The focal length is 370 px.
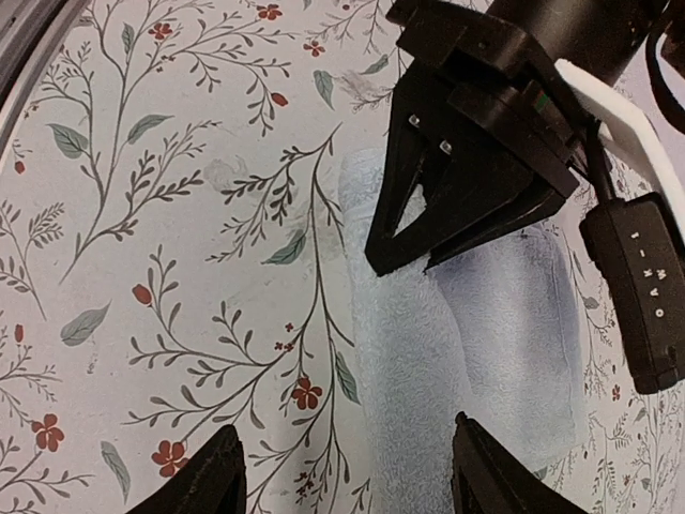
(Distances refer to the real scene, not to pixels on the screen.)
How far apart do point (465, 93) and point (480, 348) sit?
0.484ft

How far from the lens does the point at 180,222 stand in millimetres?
166

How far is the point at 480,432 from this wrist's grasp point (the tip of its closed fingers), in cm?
3.6

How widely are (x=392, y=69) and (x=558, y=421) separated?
0.271 meters

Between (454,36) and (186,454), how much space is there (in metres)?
0.193

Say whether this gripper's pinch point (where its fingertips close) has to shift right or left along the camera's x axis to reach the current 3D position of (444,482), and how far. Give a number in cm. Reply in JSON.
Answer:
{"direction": "right", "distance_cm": 4.0}

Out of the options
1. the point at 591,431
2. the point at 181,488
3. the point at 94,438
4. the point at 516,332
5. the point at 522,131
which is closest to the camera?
the point at 181,488

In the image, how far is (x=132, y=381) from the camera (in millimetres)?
141

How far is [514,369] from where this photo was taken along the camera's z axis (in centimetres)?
19.4

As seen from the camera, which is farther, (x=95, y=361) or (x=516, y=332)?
(x=516, y=332)

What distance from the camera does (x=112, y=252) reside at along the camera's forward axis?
15.1 cm

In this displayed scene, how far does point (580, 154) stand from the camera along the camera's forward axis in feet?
0.368

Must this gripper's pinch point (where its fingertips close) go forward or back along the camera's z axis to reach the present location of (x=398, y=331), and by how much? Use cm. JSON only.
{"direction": "forward", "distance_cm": 5.9}

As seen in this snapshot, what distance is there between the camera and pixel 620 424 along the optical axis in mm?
249

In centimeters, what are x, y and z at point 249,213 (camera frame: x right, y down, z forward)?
(-4.8, -2.0, 17.9)

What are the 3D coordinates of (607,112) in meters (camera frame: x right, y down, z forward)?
(0.075, -0.040, 0.080)

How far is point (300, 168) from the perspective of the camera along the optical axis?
195 millimetres

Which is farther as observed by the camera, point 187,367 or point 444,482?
point 187,367

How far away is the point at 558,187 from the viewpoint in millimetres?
114

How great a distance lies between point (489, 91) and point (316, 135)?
134 mm

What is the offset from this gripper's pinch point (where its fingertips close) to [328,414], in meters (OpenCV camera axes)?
(-0.009, 0.027, 0.075)

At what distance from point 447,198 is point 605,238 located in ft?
0.194

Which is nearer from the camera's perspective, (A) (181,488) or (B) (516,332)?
(A) (181,488)

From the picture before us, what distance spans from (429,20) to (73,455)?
8.93 inches

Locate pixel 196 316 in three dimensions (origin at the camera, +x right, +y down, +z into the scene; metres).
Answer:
(-0.069, 0.029, 0.159)

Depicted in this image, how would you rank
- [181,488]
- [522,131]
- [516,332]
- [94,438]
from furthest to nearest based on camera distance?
[516,332]
[94,438]
[522,131]
[181,488]

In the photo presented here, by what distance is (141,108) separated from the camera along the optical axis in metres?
0.170
